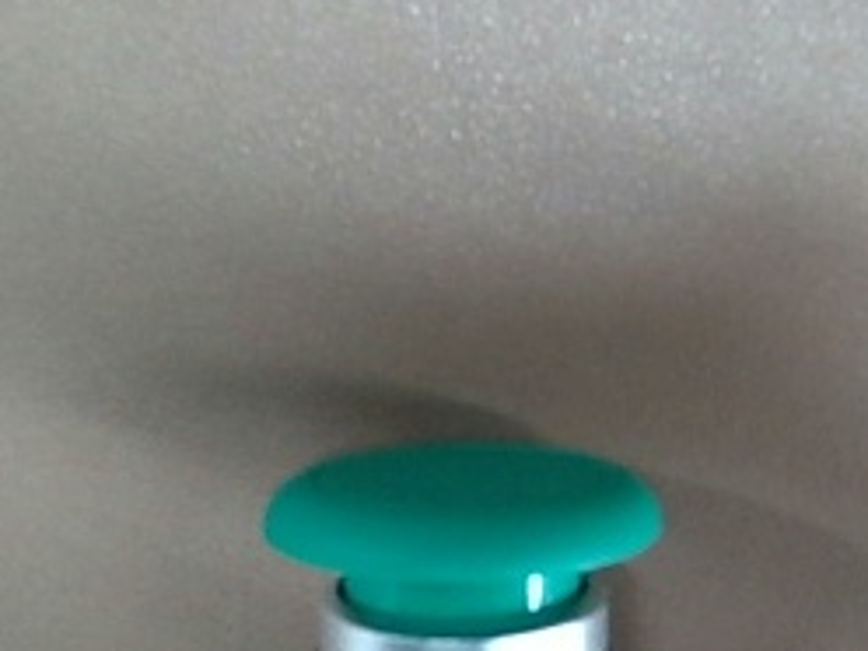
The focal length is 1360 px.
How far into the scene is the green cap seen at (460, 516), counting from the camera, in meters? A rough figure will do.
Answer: 0.12 m
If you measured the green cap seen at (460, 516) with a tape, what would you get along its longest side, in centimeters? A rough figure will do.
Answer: 4 cm
